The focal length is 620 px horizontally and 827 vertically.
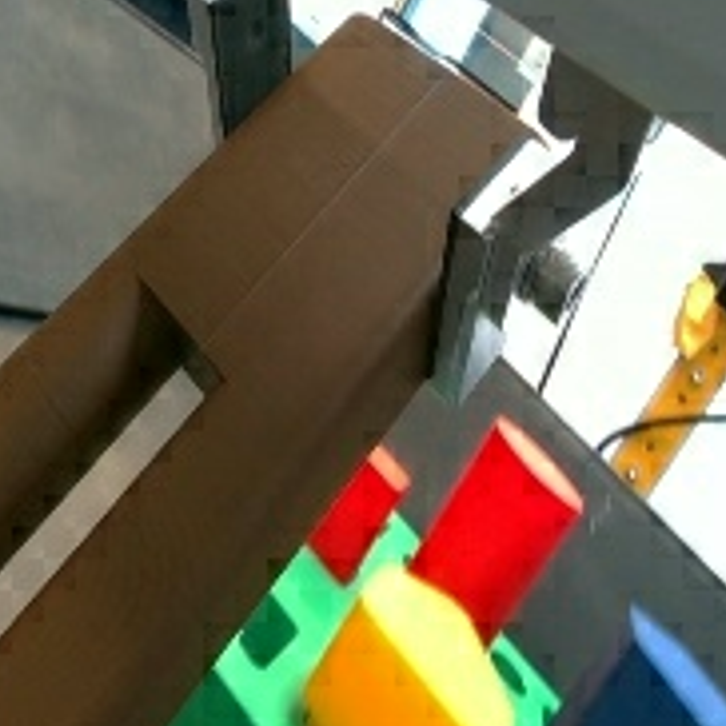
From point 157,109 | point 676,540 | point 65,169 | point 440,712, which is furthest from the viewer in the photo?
point 157,109

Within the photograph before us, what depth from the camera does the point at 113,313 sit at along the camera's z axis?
4.85 inches

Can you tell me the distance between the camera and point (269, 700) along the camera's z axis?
233 millimetres

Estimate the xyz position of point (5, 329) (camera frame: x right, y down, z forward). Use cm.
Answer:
(-22.3, -1.6, 37.3)

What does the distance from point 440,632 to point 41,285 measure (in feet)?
1.03

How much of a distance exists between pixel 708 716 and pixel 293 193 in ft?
0.57

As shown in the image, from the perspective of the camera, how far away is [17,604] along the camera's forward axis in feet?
0.82

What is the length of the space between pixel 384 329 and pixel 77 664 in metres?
0.07

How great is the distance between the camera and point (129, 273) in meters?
0.13

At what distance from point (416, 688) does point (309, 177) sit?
14.0 cm

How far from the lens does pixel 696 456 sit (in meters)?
1.88

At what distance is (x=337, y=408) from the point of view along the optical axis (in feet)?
0.37

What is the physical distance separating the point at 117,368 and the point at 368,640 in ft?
0.42

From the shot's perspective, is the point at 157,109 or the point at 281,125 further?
the point at 157,109

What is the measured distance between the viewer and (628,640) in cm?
21.1

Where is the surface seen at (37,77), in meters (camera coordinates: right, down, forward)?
(-0.226, -0.149, 0.416)

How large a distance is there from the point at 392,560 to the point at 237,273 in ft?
0.92

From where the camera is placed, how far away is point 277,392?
114 mm

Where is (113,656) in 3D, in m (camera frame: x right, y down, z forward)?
(-0.040, 0.035, 0.096)

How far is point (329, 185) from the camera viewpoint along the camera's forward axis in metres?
0.14

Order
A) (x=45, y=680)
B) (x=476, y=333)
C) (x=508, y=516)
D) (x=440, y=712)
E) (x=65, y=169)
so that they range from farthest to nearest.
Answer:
(x=65, y=169) > (x=508, y=516) > (x=440, y=712) > (x=476, y=333) > (x=45, y=680)

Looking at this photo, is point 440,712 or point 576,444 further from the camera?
point 576,444

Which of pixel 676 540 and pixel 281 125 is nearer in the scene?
pixel 281 125
